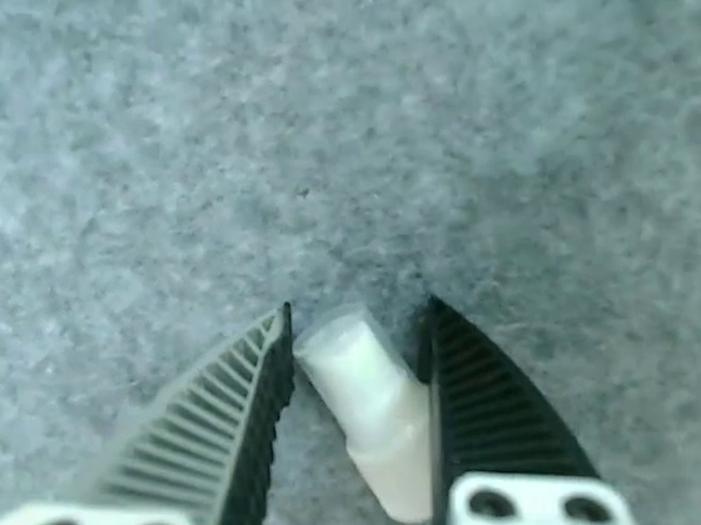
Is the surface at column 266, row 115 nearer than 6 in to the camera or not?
yes

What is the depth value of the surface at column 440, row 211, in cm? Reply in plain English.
The surface at column 440, row 211 appears at a camera distance of 12.4 cm.

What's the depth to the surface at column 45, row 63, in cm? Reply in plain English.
Along the camera's viewing axis, the surface at column 45, row 63 is 11.2 cm out.

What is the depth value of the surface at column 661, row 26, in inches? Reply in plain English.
The surface at column 661, row 26 is at a depth of 4.5 in.

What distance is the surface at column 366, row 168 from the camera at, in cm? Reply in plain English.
In this image, the depth of the surface at column 366, row 168 is roughly 12.1 cm.

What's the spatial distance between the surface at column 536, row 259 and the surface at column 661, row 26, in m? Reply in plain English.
Straight-line distance, the surface at column 536, row 259 to the surface at column 661, row 26: 0.054 m.

